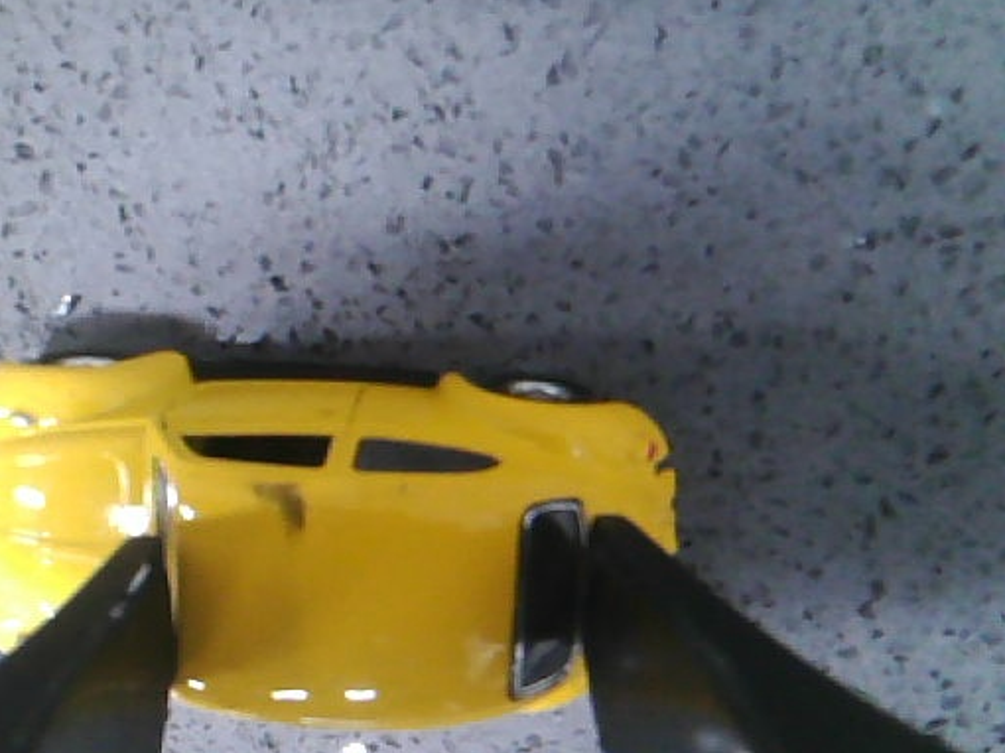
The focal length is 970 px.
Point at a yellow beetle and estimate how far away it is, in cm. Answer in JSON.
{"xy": [373, 531], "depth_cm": 10.9}
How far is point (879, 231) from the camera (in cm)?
14.1
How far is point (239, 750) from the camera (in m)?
0.166
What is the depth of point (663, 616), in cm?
8.9
